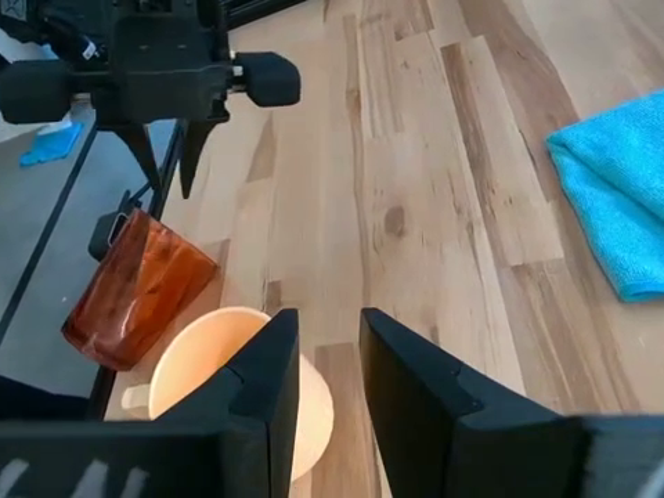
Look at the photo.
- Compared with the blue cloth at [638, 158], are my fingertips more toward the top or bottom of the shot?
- bottom
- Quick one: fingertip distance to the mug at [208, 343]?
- 17.4 centimeters
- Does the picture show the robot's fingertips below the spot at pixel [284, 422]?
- no
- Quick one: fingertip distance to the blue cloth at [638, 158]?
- 30.7 centimeters
